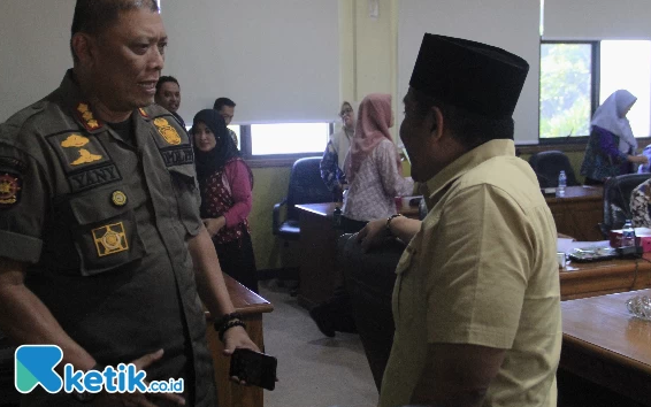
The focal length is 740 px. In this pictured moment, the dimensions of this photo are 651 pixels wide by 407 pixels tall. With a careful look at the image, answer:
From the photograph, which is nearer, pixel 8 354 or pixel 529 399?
pixel 529 399

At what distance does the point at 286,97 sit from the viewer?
615 centimetres

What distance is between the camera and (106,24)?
1409mm

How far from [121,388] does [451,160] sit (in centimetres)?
71

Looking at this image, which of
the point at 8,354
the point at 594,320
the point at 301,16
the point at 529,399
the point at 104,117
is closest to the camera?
the point at 529,399

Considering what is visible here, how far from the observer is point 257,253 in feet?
20.8

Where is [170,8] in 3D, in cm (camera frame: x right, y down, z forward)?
(-120, -151, 574)

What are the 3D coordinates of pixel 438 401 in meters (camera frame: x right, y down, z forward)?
(0.17, 0.29, 1.09)

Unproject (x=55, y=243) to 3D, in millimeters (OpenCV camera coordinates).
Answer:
(-492, 72, 1355)

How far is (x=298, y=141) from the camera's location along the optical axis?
6.42m

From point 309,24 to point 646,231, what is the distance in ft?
11.9

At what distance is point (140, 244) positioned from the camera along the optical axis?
1424mm

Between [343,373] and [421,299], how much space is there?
9.61 feet

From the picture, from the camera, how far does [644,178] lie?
4391mm

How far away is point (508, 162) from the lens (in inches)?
46.4

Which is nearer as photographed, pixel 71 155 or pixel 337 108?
pixel 71 155

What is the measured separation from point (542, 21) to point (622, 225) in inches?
143

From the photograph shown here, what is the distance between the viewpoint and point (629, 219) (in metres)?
4.02

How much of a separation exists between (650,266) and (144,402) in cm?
235

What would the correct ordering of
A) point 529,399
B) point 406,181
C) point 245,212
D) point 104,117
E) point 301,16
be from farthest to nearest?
point 301,16, point 406,181, point 245,212, point 104,117, point 529,399

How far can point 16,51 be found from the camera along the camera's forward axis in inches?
172

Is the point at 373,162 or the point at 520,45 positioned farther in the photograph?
the point at 520,45

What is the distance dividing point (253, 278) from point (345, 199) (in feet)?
3.22
